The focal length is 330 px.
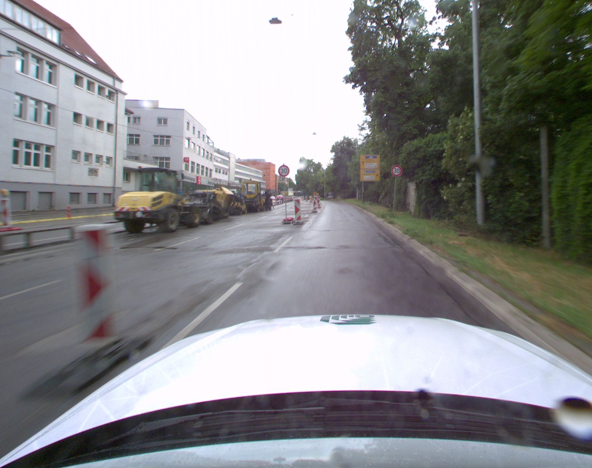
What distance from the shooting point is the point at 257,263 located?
751 cm

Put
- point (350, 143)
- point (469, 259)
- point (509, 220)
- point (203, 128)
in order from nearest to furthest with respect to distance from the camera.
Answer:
point (469, 259)
point (509, 220)
point (350, 143)
point (203, 128)

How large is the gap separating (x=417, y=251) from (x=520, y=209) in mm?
7047

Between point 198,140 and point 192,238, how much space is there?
6600 cm

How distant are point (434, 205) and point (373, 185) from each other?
94.9 ft

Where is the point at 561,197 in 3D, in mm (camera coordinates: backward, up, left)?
(-9012, 1053, -8123)

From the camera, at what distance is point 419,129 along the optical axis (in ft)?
84.5

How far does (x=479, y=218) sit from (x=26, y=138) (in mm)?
35317

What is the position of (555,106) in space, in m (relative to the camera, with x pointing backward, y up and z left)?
(-9.91, 4.30, -9.03)

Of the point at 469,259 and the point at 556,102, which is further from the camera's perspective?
the point at 556,102

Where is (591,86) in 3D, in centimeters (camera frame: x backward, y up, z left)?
(-555, 286, -591)

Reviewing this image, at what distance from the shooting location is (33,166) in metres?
31.6

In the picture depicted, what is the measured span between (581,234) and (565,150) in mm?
2808

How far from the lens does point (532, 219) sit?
1155 cm

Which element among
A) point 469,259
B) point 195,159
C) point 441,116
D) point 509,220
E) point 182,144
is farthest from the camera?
point 195,159

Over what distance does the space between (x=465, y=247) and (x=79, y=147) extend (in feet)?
127

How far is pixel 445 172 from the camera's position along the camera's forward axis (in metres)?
15.0

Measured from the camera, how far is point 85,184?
37.2 m

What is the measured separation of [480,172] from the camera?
12034 millimetres

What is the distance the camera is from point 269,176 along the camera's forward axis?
16.8m

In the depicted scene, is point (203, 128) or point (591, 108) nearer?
point (591, 108)

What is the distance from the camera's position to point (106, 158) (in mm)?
40047
